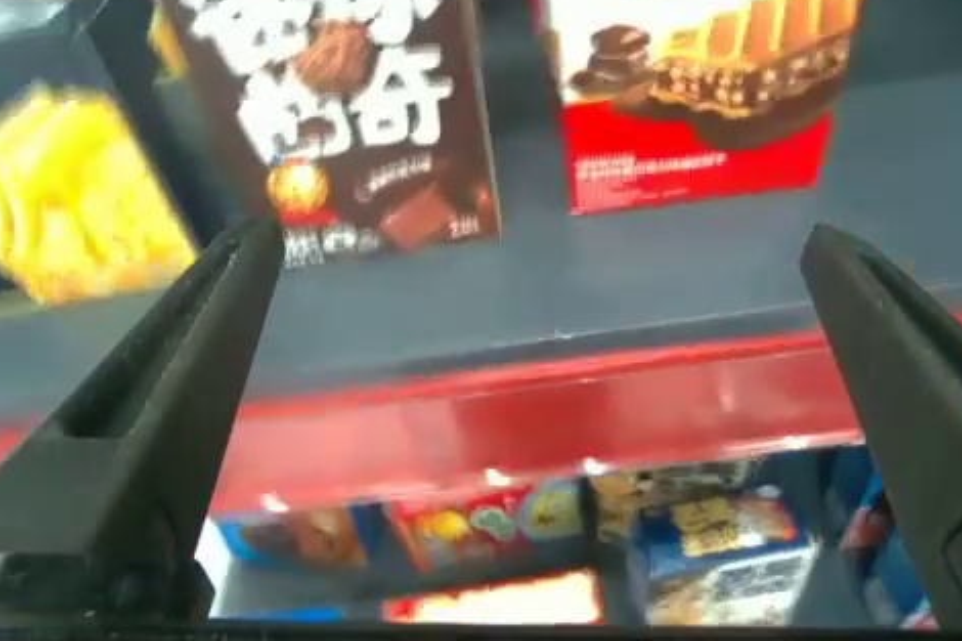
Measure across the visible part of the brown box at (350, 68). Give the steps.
Physical span ≈ 9.1 cm
Edges: (196, 87), (478, 54)
Apparent span = √((478 - 196)² + (87 - 54)²) = 284 px
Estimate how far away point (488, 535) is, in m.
0.577
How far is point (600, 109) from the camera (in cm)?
23.7
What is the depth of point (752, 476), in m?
0.486
